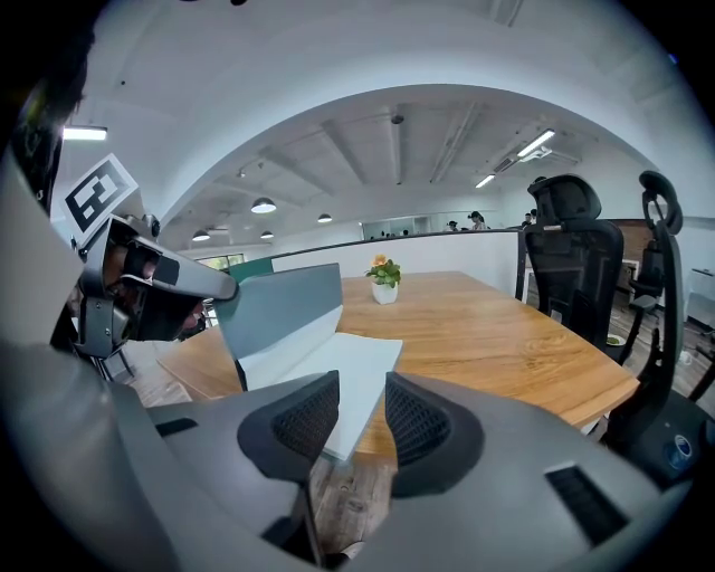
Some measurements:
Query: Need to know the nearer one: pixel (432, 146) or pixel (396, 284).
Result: Pixel (396, 284).
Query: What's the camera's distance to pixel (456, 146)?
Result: 313.9 cm.
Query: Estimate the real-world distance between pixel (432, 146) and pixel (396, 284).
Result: 491.7 cm.
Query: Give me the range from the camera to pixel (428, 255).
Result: 101.4 cm.
